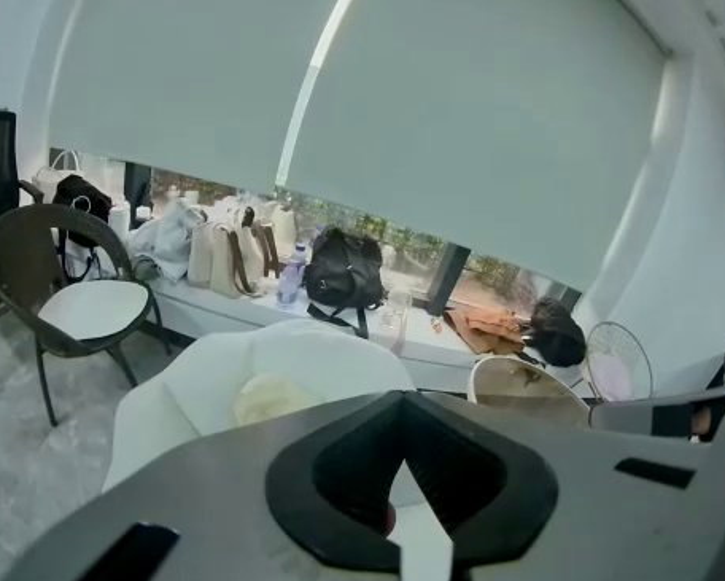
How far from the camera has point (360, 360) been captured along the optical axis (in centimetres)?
64.1

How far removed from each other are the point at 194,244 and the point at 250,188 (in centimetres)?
30.3

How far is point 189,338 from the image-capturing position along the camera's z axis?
99.6 centimetres

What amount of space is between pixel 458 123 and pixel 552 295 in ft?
4.26

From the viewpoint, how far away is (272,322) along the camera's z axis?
35.03 inches

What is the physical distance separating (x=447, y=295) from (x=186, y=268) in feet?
3.62

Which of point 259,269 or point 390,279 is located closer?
point 259,269

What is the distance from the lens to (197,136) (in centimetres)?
76.7

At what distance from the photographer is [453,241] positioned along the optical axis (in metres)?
0.95

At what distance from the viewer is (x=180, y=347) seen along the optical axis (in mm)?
974

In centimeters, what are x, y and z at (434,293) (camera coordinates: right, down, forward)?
(35.3, 1.7, 113.8)

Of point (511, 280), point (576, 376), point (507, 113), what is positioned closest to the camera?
point (507, 113)

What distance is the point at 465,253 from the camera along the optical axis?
1022mm

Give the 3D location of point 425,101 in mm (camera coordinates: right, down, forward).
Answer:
(211, -694, 711)

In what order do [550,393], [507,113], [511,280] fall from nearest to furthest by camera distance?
[507,113], [550,393], [511,280]

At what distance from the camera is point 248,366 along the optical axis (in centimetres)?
59.4

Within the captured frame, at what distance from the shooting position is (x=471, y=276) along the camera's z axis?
1.33 m

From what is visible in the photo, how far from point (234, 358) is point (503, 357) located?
0.96 metres

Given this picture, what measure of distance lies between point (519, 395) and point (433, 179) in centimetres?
103.3

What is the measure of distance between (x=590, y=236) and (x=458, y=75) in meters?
1.04

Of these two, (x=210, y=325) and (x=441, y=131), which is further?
(x=210, y=325)

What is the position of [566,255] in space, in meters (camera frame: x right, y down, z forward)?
(1.045, -0.174, 0.966)
